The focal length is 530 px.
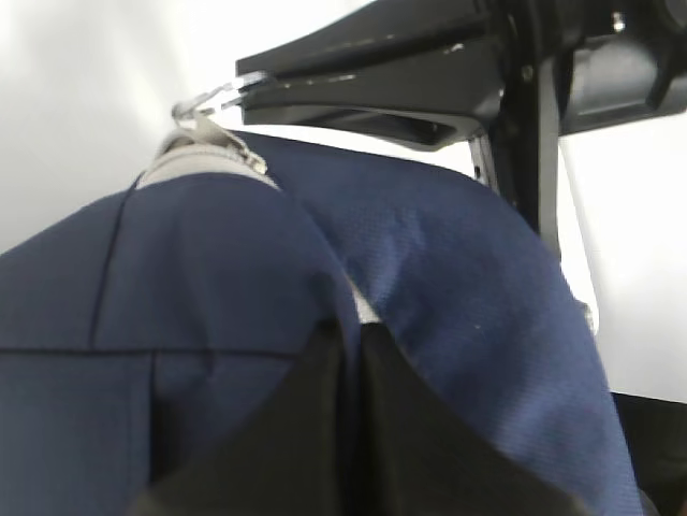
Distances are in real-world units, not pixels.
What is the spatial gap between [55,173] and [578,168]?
0.63 m

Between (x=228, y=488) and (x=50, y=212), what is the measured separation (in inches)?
9.28

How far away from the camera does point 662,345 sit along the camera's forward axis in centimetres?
74.0

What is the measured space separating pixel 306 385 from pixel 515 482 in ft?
0.12

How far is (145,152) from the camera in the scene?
286mm

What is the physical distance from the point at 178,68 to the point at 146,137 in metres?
0.05

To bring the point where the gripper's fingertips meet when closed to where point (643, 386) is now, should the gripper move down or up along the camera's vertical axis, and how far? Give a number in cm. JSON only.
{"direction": "down", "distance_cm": 17.9}

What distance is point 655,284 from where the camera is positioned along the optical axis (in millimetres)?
709

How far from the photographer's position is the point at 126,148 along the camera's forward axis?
0.917 feet

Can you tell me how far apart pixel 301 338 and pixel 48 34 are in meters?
0.23

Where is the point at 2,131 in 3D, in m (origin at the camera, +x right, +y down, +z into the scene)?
(-0.153, -0.049, 0.239)

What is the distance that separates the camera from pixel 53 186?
25.3 cm

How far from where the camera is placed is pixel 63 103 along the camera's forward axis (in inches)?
10.18

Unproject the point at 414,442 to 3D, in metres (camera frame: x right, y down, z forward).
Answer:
(0.010, 0.027, 0.072)

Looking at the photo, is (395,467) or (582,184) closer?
(395,467)

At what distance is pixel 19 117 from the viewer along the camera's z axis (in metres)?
0.24

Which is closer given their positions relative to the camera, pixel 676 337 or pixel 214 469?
pixel 214 469

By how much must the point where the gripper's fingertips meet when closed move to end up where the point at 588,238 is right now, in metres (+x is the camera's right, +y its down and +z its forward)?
(0.333, -0.039, 0.608)

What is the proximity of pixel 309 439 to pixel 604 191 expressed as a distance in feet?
2.35

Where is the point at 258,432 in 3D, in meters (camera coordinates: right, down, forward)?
(-0.012, 0.026, 0.073)

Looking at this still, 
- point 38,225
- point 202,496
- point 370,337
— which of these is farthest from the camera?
point 38,225

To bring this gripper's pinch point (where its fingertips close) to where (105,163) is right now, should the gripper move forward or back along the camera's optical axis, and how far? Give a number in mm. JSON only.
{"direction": "forward", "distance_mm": 151}

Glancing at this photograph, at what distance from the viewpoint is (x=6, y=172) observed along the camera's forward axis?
0.786 ft

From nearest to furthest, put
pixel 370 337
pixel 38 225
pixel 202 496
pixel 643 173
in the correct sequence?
pixel 202 496, pixel 370 337, pixel 38 225, pixel 643 173

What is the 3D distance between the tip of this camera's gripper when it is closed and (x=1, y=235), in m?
0.20

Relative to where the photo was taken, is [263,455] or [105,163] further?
[105,163]

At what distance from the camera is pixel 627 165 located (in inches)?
26.41
